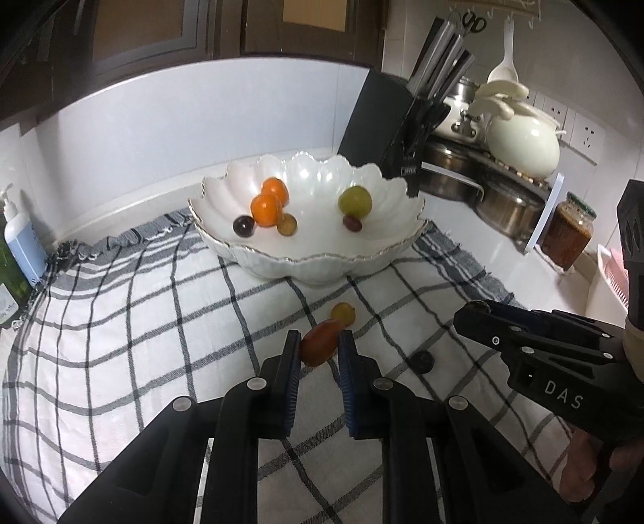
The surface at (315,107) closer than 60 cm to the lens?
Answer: Yep.
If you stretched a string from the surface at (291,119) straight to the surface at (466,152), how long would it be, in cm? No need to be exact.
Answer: 33 cm.
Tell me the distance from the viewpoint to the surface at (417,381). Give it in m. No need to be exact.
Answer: 0.18 m.
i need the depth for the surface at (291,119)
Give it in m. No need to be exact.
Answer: 0.39 m.
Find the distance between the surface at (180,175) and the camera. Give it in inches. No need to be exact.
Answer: 14 in.
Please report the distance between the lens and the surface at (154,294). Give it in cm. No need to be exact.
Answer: 23 cm.
